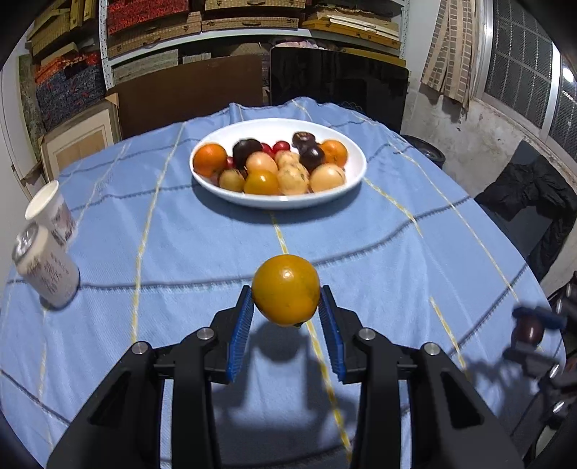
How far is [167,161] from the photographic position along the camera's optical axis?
349mm

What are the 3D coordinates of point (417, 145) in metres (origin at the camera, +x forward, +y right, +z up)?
(1.200, 0.889, 0.615)

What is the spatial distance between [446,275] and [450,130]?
146.4 centimetres

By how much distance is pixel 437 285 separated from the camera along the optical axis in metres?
0.198

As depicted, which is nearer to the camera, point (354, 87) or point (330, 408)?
point (330, 408)

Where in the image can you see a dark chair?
[530,201]

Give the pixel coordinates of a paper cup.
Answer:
(50, 211)

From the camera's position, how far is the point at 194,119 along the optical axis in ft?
1.570

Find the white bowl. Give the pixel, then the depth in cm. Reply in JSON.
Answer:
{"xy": [355, 180], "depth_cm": 25.5}

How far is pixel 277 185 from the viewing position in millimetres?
242

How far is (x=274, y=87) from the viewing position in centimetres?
101.2

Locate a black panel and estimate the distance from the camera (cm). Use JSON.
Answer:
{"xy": [335, 83], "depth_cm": 105.1}

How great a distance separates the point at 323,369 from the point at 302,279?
9.4cm

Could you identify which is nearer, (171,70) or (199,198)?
(199,198)

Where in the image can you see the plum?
[527,328]

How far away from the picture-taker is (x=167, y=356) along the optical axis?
0.069 metres

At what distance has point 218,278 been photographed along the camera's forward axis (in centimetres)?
20.0

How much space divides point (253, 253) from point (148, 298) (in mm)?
117

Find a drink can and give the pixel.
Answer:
(45, 269)

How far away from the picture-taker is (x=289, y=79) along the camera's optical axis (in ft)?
3.240

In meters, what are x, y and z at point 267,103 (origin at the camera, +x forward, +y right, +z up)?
(1.139, -0.107, 0.793)

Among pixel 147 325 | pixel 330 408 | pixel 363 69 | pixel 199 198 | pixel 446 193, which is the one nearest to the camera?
pixel 330 408

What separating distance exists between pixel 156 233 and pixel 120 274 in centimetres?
6.7
